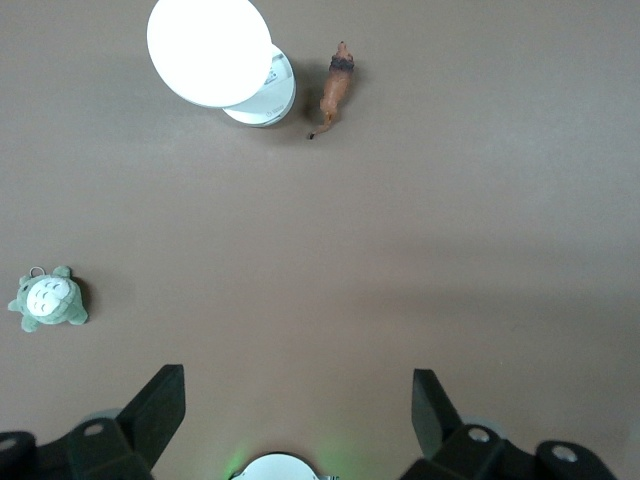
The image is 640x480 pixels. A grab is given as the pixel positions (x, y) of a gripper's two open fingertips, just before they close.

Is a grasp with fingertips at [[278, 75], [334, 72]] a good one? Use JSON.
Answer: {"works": false, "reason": "finger_hits_object"}

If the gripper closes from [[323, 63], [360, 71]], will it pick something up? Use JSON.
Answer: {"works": true}

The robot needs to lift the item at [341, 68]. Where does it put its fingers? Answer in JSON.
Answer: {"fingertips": [[318, 82], [353, 94]]}

